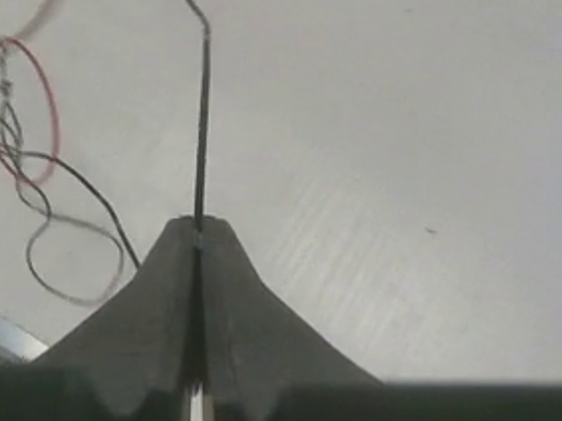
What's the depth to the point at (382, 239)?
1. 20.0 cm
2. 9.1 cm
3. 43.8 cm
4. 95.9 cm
3

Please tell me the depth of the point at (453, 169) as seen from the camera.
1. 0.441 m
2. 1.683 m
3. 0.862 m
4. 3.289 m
1

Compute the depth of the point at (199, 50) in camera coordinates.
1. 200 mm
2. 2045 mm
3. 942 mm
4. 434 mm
4

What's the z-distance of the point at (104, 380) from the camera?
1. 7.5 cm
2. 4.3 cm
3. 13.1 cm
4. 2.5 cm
1

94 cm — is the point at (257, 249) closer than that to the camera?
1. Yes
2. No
1

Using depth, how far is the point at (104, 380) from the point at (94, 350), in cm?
1.0 cm

